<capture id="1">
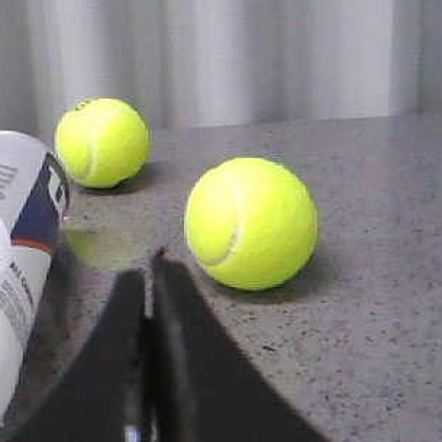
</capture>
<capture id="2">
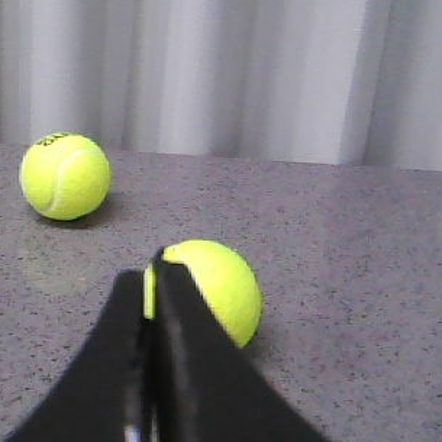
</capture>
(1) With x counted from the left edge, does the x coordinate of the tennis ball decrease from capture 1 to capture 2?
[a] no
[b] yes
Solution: [b] yes
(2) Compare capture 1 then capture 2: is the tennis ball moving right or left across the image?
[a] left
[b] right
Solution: [a] left
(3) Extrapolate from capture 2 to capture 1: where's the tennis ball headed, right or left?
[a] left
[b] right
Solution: [b] right
